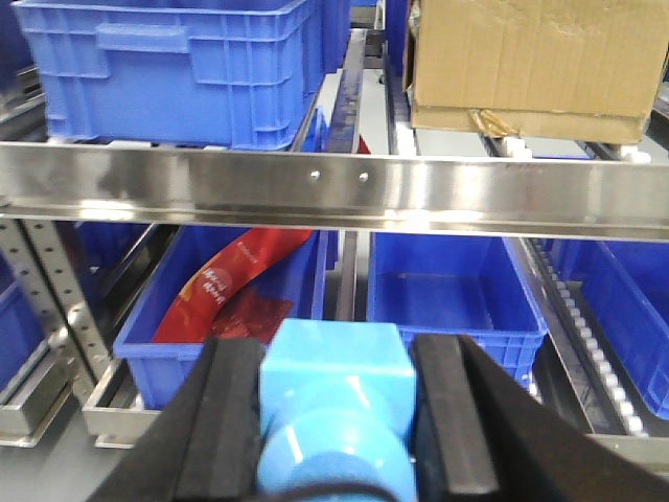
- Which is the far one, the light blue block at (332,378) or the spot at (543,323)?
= spot at (543,323)
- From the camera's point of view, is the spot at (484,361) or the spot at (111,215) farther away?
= spot at (111,215)
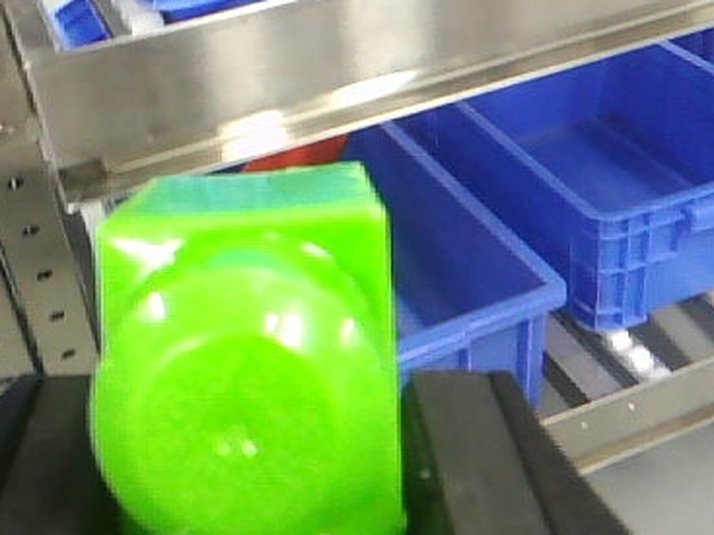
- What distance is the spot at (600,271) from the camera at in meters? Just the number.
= 1.131
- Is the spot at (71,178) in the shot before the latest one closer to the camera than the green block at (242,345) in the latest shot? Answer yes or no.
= no
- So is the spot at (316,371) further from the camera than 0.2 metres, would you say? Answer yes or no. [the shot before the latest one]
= no
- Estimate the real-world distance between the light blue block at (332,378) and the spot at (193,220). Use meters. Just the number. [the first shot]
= 0.565
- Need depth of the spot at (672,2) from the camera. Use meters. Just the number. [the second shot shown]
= 0.681
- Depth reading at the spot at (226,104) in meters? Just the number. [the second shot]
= 0.582
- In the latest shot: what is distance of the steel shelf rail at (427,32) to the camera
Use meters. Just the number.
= 0.606
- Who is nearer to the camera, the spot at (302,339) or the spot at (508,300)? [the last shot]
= spot at (302,339)
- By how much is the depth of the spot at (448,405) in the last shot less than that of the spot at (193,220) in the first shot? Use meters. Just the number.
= 0.529
